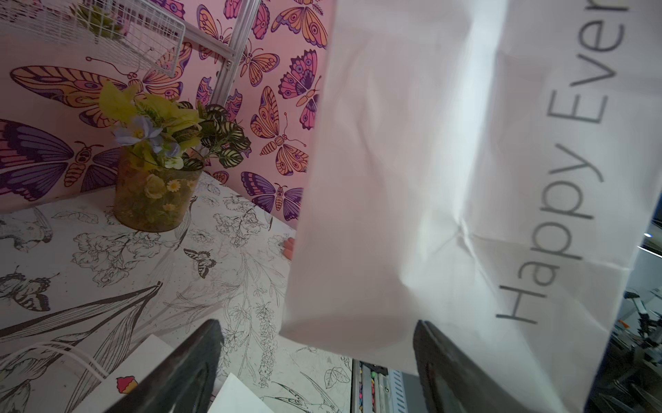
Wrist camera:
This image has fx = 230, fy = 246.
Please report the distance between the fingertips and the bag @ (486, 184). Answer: 3.6in
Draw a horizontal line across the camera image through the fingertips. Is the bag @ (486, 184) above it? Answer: yes
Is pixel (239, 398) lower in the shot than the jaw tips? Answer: yes
